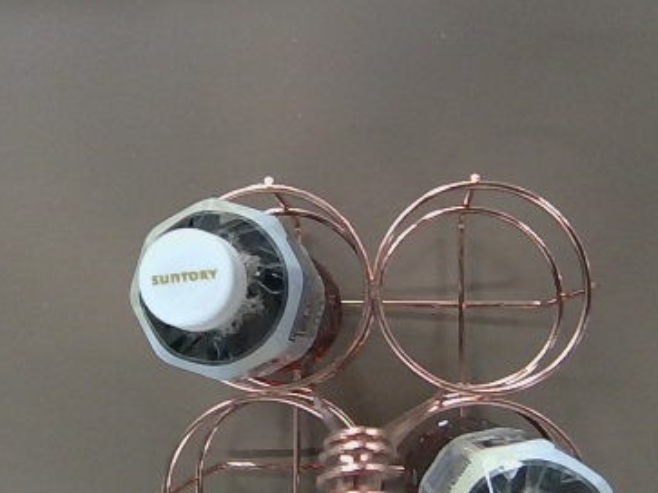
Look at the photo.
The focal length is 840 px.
Can you estimate how wide the white cap at 191,274 actually is?
(a) 2.3 in
(b) 0.4 in
(c) 0.7 in
(d) 1.3 in
(d) 1.3 in
The white cap at 191,274 is how far from the camera?
(a) 9.9 in
(b) 3.4 in
(c) 5.8 in
(a) 9.9 in
